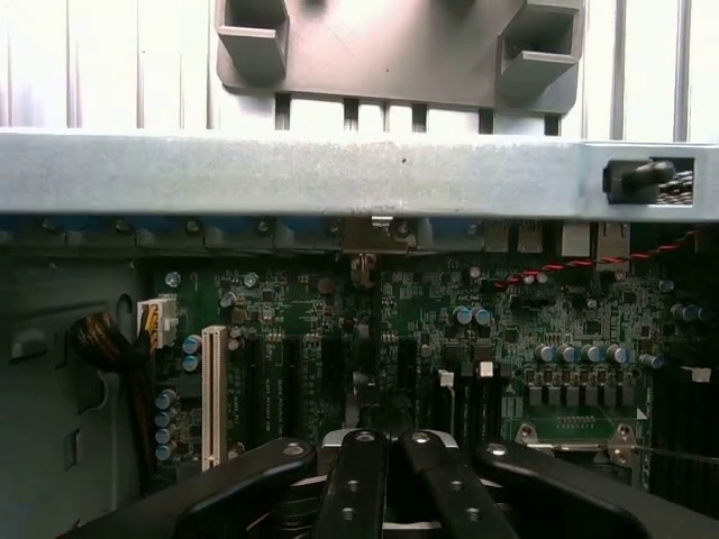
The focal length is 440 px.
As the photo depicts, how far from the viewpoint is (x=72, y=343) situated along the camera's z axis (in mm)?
173

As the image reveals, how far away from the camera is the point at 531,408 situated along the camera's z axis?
0.243 metres

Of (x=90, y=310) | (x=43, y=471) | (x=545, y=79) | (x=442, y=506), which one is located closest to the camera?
(x=442, y=506)

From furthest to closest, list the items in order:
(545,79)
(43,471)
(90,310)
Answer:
(545,79) → (90,310) → (43,471)

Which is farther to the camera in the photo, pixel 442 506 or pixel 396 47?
pixel 396 47

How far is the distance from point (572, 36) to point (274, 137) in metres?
0.202

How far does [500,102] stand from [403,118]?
0.057 meters

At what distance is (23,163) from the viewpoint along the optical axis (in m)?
0.086

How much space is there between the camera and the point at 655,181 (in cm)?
8.4

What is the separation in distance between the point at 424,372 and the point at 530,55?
171 millimetres

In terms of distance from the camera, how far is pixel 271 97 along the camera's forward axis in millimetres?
254

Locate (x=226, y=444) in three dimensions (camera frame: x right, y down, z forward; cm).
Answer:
(-7.0, 9.0, 23.4)

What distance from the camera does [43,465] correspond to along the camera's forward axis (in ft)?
0.528

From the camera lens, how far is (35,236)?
12.7 cm

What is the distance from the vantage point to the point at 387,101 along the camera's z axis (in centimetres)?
25.7

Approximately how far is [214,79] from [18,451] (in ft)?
0.672

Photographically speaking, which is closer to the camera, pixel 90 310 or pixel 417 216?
pixel 417 216

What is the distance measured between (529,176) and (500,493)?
0.069m

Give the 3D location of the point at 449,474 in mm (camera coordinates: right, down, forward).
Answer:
(19, 42, 92)

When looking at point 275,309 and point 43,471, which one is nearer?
point 43,471

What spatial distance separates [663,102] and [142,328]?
12.49 inches

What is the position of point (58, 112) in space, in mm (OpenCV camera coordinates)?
(-170, -92, 249)

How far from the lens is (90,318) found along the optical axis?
174mm
